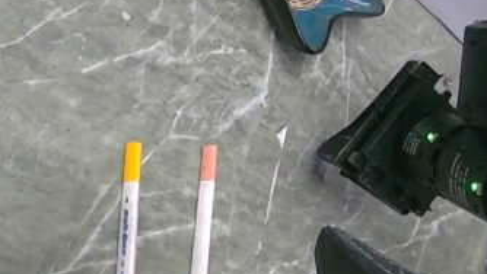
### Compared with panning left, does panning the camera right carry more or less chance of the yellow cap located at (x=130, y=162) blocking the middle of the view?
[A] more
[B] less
B

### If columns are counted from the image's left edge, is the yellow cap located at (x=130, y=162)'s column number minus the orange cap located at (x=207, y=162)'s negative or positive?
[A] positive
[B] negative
B

